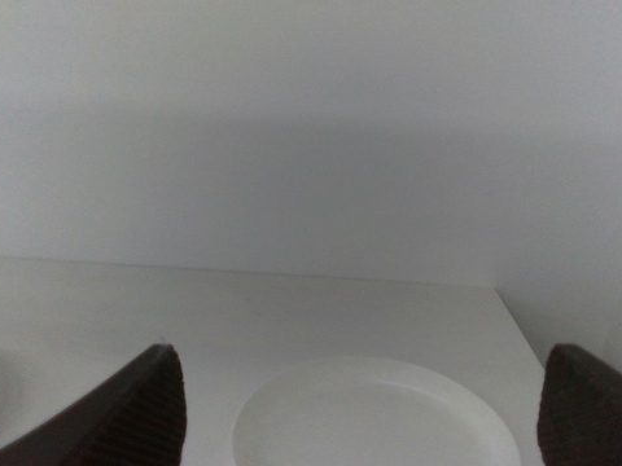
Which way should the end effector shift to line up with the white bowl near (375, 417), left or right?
Right.
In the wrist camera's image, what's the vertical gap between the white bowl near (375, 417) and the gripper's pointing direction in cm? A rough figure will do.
21 centimetres down.
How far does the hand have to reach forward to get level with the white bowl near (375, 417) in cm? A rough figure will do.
26 centimetres.
